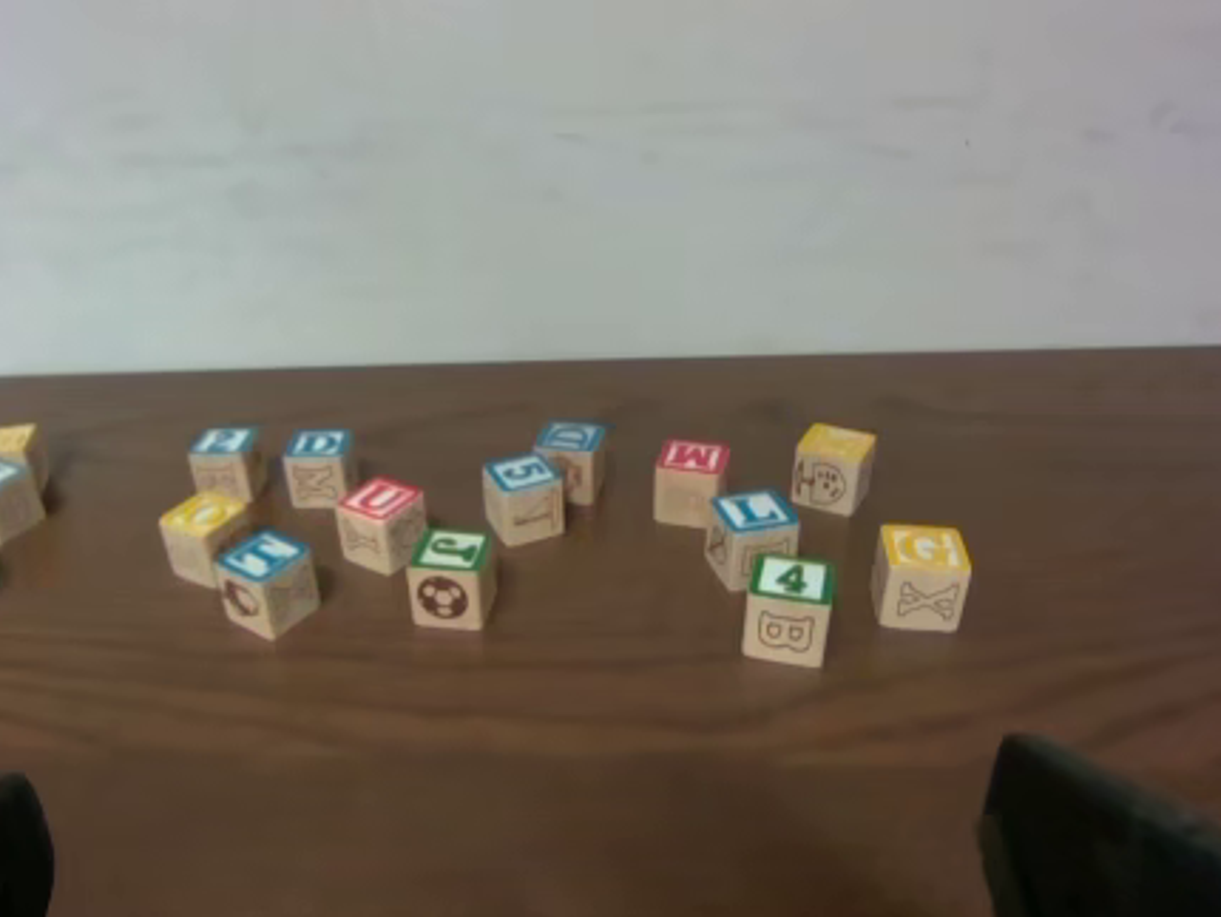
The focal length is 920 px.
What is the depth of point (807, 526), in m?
0.432
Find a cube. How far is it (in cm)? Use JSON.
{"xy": [915, 583], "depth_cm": 35.4}
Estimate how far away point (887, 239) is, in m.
0.568
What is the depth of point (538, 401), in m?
0.563
